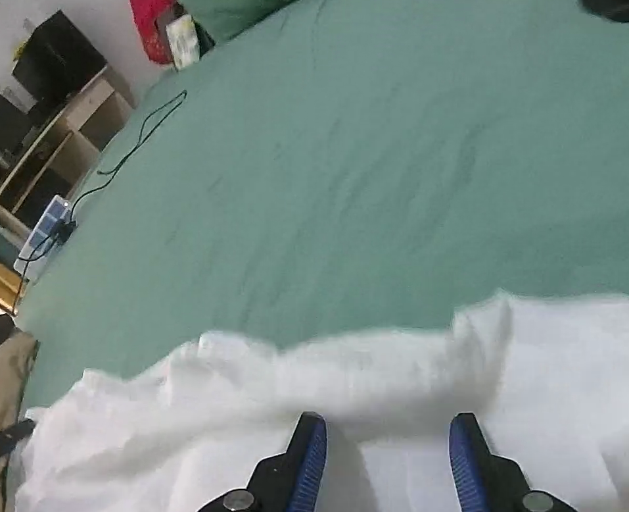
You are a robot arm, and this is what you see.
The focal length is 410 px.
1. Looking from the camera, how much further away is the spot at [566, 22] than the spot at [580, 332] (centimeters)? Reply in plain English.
The spot at [566, 22] is 13.4 centimeters farther back.
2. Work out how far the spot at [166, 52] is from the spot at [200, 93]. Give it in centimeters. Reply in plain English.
Just about 71.2 centimeters.
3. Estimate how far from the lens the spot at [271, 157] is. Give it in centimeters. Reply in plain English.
About 32.5 centimeters.
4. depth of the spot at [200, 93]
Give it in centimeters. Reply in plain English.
About 72.2 centimeters from the camera.
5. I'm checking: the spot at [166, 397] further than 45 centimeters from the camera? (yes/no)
no
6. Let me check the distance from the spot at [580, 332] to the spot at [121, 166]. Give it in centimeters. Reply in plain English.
83.5 centimeters or so.
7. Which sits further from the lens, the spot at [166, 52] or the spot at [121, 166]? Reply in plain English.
Probably the spot at [166, 52].
